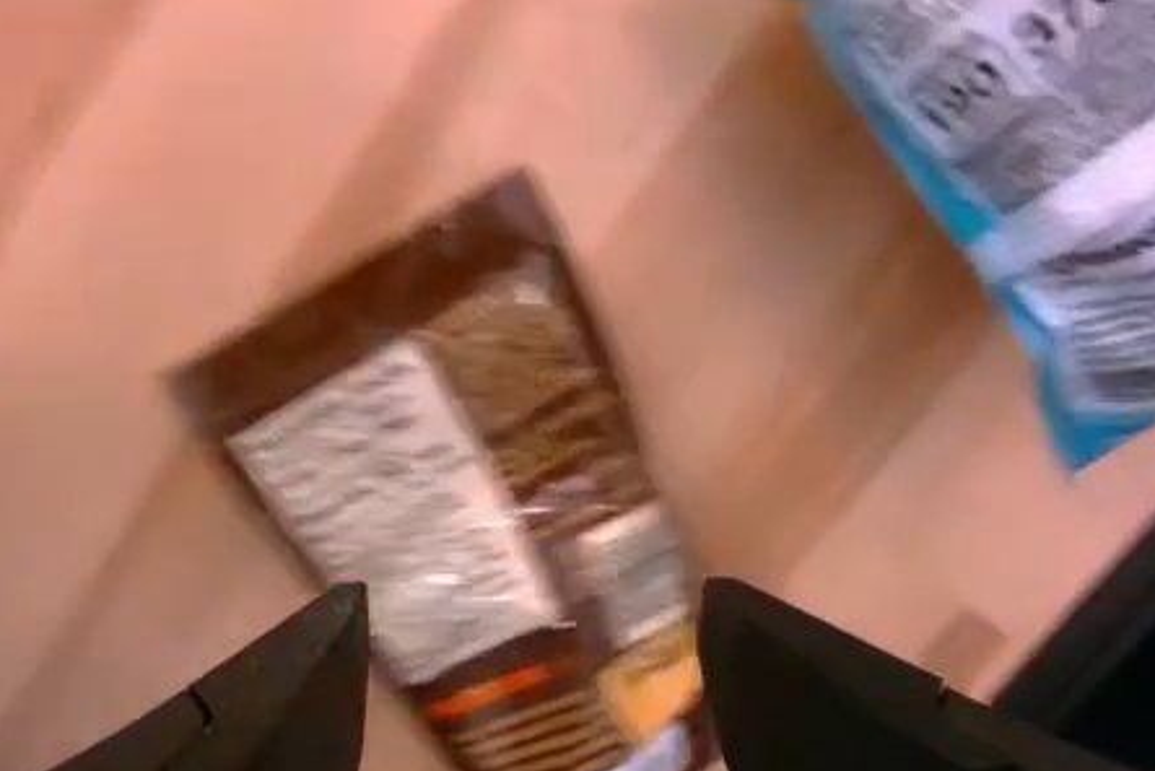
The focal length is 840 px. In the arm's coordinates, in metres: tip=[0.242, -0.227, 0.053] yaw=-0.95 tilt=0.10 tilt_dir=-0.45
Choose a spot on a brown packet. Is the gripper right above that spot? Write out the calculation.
Brown packet: at (408, 408)
Where the gripper would land: (488, 486)
Error right in the image ≈ -0.015 m
Error up in the image ≈ 0.013 m
Image right, in the arm's axes = (cos(yaw), sin(yaw)) = (cos(-0.95), sin(-0.95)) = (0.582, -0.813)
Image up, in the arm's axes = (-sin(yaw), cos(yaw)) = (0.813, 0.582)
Move = error right × image right + error up × image up = -0.015 × (0.582, -0.813) + 0.013 × (0.813, 0.582) = (0.002, 0.020) m
Target = tip + move = (0.242, -0.227) + (0.002, 0.020) = (0.244, -0.207) m
Length of the move = √(0.002² + 0.020²) = 0.02010 m
Lined up (within 0.02 m)? 0.02010 ≥ 0.02, so no
